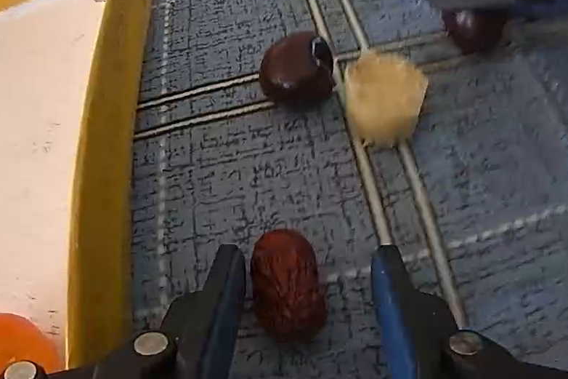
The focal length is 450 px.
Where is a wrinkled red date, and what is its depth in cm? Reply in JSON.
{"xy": [288, 292], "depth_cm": 11.2}
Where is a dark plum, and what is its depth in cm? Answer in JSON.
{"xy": [471, 27], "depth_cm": 15.6}
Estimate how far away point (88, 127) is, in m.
0.118
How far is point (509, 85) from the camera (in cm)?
16.0
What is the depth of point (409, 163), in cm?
14.6
